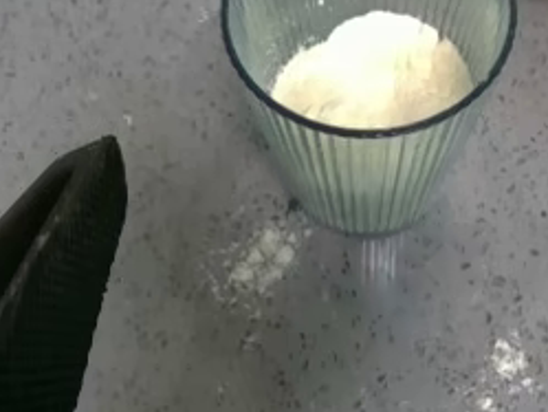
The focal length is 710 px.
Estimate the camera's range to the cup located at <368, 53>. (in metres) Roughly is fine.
0.26
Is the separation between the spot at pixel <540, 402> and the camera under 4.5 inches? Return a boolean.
False
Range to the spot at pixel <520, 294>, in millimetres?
272
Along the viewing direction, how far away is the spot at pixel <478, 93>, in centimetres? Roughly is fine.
19
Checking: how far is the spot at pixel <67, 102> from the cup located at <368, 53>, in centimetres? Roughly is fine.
15
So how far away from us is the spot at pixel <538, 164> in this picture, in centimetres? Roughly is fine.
29
